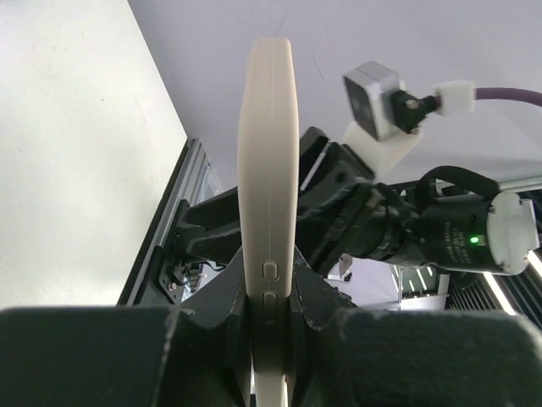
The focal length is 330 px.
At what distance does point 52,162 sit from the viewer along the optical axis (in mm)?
343

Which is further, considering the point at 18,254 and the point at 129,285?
the point at 129,285

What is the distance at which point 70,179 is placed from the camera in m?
0.365

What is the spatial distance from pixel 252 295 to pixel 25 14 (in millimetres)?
421

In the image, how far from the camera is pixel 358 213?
218mm

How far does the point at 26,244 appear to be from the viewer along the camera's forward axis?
299 millimetres

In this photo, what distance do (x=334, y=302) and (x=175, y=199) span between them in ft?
1.878

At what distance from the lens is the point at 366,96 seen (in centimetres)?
21.0

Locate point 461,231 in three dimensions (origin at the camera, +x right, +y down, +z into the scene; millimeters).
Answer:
(127, 15, 222)

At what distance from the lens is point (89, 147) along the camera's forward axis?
0.405m

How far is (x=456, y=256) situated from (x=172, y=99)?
0.666 meters

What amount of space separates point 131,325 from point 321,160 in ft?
0.778

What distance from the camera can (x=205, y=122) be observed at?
76.4cm

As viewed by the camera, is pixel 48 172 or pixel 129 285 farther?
pixel 129 285

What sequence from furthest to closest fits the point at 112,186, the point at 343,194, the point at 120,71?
the point at 120,71
the point at 112,186
the point at 343,194

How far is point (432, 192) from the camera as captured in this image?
280 millimetres

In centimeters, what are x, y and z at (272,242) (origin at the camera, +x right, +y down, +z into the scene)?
(0.0, 0.8, 7.8)

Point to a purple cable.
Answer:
[508, 95]
